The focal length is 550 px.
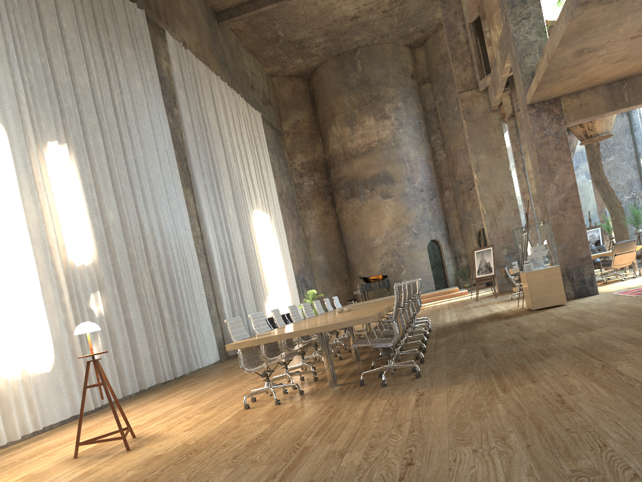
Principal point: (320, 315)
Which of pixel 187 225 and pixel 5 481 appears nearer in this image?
pixel 5 481

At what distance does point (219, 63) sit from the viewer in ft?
61.0

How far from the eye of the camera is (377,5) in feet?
69.3

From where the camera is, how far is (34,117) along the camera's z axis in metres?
8.60

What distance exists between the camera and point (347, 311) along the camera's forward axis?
8068 millimetres

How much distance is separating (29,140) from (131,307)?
3246 millimetres

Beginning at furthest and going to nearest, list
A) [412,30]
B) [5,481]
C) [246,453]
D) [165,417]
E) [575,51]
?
1. [412,30]
2. [575,51]
3. [165,417]
4. [5,481]
5. [246,453]

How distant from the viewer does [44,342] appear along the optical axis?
311 inches

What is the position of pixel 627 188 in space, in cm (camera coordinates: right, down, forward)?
(900, -372, 1617)

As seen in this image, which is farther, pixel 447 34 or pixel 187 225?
pixel 447 34

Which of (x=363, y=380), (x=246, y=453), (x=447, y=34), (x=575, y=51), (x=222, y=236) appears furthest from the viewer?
(x=447, y=34)

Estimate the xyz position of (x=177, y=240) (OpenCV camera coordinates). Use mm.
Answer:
(-3265, -1705, 12557)

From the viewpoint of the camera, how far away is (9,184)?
7.85m

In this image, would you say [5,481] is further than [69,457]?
No

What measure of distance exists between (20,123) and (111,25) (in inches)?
183

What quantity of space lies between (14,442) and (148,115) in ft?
26.3

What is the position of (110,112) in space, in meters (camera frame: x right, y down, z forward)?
(-4.16, -4.01, 10.87)

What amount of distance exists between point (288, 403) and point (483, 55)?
54.8ft

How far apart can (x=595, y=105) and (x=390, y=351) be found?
7611mm

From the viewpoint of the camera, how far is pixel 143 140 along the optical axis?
11.8 meters

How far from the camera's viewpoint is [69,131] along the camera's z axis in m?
9.41

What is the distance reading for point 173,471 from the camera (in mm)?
4094

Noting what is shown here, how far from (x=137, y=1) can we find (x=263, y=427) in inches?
501
